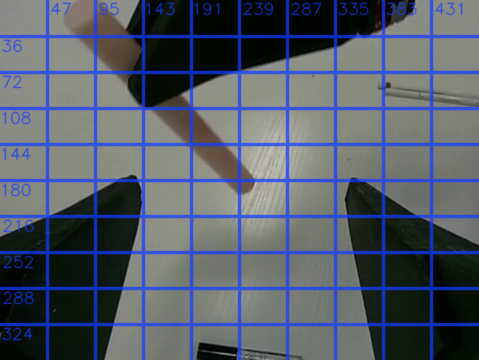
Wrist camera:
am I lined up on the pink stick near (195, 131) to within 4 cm yes
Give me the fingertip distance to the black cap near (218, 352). That's about 27.2 cm.
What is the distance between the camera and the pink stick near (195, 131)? 17.4 cm.
